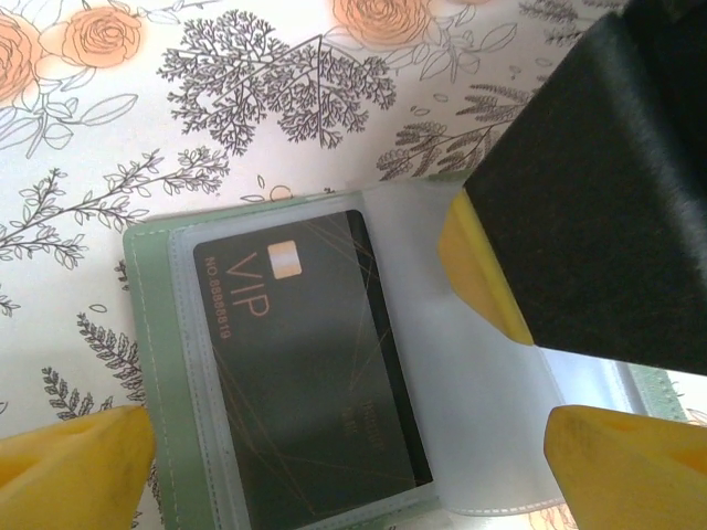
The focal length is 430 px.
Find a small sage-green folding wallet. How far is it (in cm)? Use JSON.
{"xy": [329, 392], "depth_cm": 12.9}
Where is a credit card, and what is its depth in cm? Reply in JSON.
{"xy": [327, 444], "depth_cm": 12.5}
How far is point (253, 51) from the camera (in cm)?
16.1
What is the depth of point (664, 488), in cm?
6.4
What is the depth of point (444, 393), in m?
0.131
